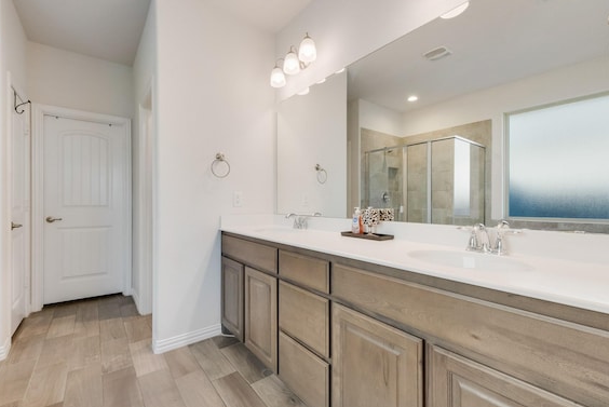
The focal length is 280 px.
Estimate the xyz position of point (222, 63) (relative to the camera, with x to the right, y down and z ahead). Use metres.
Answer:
(-0.65, -1.11, 2.25)

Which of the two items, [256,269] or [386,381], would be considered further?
[256,269]

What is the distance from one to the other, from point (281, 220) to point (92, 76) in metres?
2.56

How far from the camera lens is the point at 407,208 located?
157 cm

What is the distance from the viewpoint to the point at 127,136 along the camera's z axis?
3084 millimetres

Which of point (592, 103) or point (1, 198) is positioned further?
point (1, 198)

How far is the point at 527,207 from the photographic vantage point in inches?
45.0

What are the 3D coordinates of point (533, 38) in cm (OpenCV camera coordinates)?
(90, -65, 114)

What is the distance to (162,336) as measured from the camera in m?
1.96

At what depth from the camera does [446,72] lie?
1.45m

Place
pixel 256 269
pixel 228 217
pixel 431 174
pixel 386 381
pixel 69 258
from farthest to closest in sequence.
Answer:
pixel 69 258
pixel 228 217
pixel 256 269
pixel 431 174
pixel 386 381

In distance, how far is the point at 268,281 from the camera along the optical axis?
1627mm

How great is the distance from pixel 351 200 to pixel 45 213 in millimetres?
2966

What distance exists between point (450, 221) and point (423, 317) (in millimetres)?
639

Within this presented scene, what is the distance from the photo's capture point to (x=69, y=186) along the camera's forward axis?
2.86 m

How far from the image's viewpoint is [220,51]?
2249 mm

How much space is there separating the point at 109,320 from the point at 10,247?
933 millimetres

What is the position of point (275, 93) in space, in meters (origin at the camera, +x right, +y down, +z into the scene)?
(-0.26, -0.99, 2.56)

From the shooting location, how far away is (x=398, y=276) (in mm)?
980

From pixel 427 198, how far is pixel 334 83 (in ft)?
3.52

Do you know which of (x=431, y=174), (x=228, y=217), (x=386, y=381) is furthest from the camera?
(x=228, y=217)

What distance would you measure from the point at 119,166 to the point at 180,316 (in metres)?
1.97

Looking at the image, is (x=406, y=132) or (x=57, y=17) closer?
(x=406, y=132)
